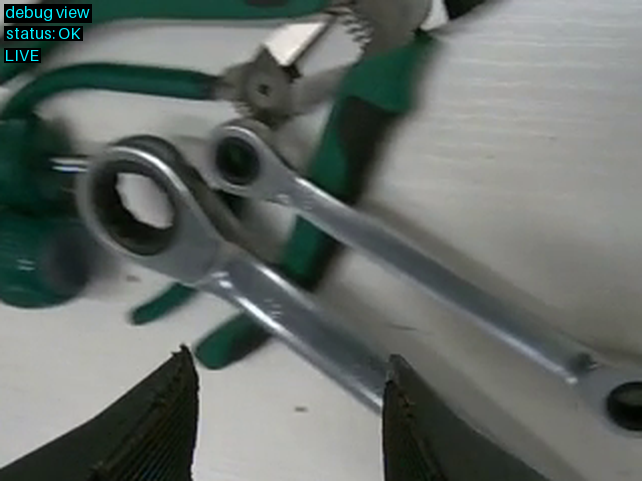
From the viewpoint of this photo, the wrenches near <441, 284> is 0.210 m away.
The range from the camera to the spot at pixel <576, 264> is 0.200 m.
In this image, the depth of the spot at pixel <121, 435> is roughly 0.101 m.
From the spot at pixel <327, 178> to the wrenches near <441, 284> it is 0.042 m.
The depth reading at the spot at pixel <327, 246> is 0.218 m.
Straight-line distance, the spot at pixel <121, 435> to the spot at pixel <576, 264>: 0.136 m.
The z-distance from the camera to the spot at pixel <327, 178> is 0.204 m.
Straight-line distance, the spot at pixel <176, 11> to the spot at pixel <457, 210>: 0.089 m.
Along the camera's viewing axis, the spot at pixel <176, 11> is 0.203 m out.
